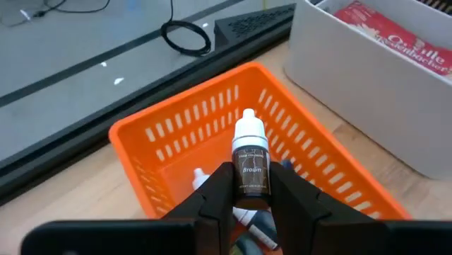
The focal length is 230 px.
A gripper closing on the small bottle at [250, 141] needs an opening of about 1.7 cm.
Measured from the camera, the closer of the red package at [364, 20] and the orange basket at [171, 139] is the orange basket.
A straight line from the small bottle at [250, 141] to the orange basket at [171, 139] would be 8.0 cm long.
